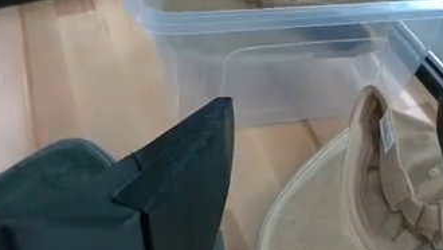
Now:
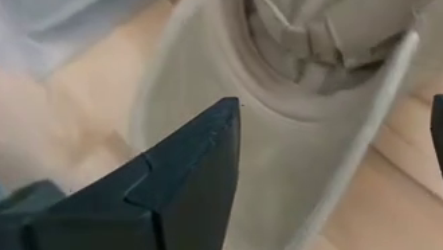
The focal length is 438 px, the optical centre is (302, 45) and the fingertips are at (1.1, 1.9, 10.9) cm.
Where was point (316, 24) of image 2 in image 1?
[431, 206]
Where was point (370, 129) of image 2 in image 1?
out of view
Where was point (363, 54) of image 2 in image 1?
out of view
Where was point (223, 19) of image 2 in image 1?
[355, 167]
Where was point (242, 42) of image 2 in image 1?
[359, 190]
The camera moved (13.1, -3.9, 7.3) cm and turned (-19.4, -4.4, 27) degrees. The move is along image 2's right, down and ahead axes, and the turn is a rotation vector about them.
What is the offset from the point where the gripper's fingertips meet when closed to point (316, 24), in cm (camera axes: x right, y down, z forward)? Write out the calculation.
In image 1: (431, 206)
Lens distortion: small
Corrected for the turn = (431, 206) rotated by (19.4, 4.4, -27) degrees = (487, -23)
Shift in x = 487 - 316 = 171 px
Pixels from centre = 487 - 302 = 185 px
Depth = (focal length * move right - pixels from centre * move ahead) / shift = (438 * 13.1 - 185 * 7.3) / 171 = (5737.8 - 1350.5) / 171 = 4387.3 / 171 = 25.7 cm
Right of the camera = (x - centre x) * depth / focal length = (316 - 302) * 25.7 / 438 = 0.8 cm
Down from the camera = (y - centre y) * depth / focal length = (24 - 45) * 25.7 / 438 = -1.2 cm
Offset = (right, down, depth) - fingertips = (0.8, -1.2, 25.7) - (1.1, 1.9, 10.9) = (-0.3, -3.1, 14.8) cm
Would closing now pinch that exact spot? no
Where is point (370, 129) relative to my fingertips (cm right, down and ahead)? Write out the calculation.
In image 1: out of view, so can't triangulate
Depth by eye ≈ 18.4 cm
Right of the camera = (x - centre x) * depth / focal length = (370 - 302) * 18.4 / 438 = 2.9 cm
Down from the camera = (y - centre y) * depth / focal length = (129 - 45) * 18.4 / 438 = 3.5 cm
Offset = (right, down, depth) - fingertips = (2.9, 3.5, 18.4) - (1.1, 1.9, 10.9) = (1.8, 1.6, 7.5) cm
Would closing now pinch that exact spot? no
